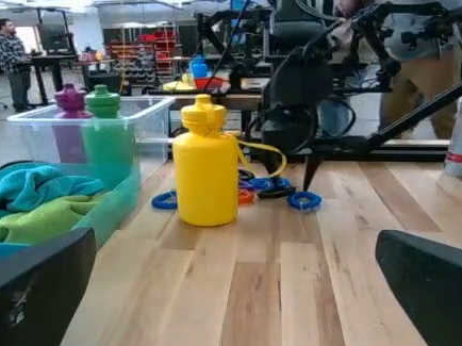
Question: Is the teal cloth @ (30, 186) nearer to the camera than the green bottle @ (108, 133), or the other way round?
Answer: Going with the teal cloth.

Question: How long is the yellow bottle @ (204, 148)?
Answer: It's about 18.1 centimeters long.

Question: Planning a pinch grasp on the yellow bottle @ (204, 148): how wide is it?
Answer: Just about 8.8 centimeters.

